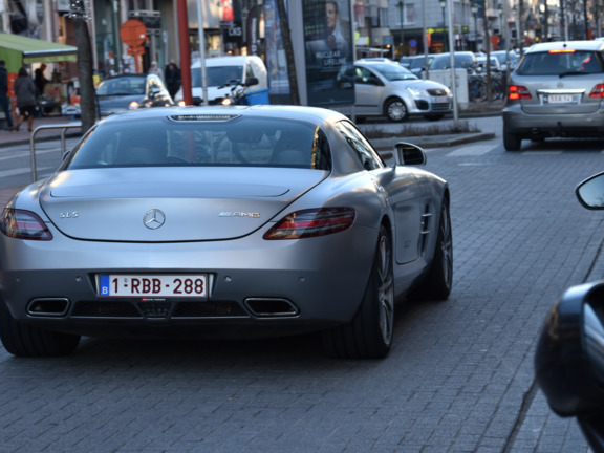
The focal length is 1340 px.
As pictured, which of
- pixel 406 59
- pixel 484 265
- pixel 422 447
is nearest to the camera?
pixel 422 447

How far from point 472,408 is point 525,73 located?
1603 cm

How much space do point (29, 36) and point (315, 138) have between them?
4374 centimetres

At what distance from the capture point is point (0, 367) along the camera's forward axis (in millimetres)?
6593

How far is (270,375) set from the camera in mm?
6161

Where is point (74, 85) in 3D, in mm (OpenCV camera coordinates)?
(-7656, -4756, 45349)

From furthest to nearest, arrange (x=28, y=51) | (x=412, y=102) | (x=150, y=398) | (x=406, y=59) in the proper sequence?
(x=406, y=59), (x=28, y=51), (x=412, y=102), (x=150, y=398)

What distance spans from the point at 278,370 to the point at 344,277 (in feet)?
2.00

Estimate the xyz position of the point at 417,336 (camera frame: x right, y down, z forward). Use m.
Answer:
(0.62, 0.58, 7.14)

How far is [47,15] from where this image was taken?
51.0m

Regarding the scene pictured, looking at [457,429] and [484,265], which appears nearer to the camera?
[457,429]

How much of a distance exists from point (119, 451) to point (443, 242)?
378 cm

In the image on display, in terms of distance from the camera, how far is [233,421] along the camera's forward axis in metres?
5.27

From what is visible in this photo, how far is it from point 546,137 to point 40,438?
1769 centimetres

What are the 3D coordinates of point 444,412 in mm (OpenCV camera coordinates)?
(563, 738, 5322)

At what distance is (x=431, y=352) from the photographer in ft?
21.7

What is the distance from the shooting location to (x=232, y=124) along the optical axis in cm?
685

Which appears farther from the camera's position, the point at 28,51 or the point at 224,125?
the point at 28,51

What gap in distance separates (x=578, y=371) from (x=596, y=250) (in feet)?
28.1

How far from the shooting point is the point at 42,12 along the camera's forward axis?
164ft

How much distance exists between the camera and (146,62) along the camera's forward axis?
59.8m

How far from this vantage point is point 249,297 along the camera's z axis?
5.83m

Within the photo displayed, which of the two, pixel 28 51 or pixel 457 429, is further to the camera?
pixel 28 51
